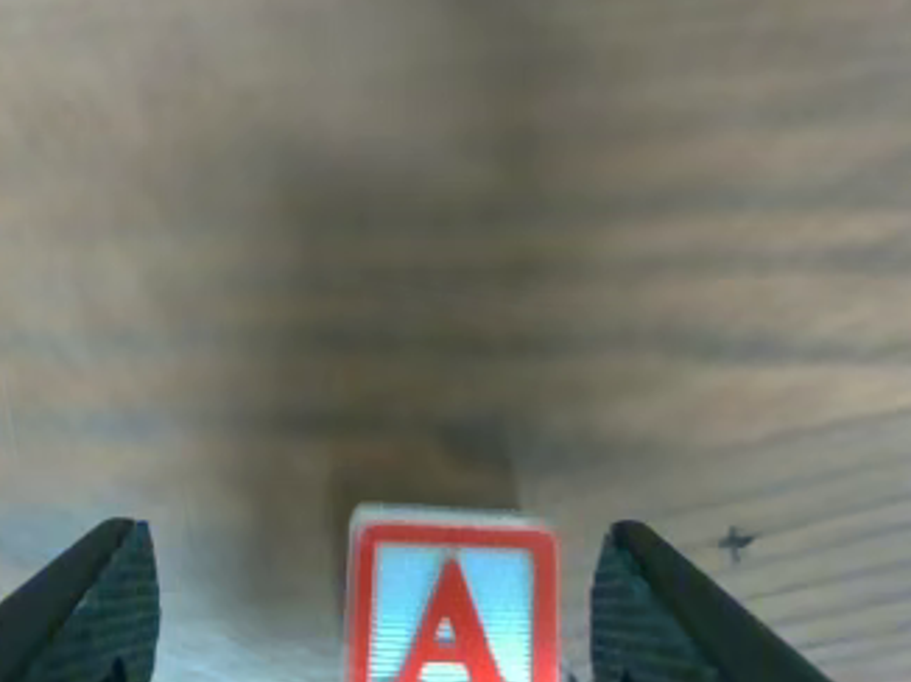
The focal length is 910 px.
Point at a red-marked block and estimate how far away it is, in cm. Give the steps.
Position in the image: (451, 568)
Endpoints: (347, 626), (557, 626)
Span in pixels = 557 - 347 = 210 px
Physical span: about 3.0 cm
Distance from the camera = focal length * physical span / span in pixels = 910 * 3.0 / 210 = 13.0 cm
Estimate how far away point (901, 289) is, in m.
0.17
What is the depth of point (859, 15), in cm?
18.5
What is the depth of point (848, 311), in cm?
17.0
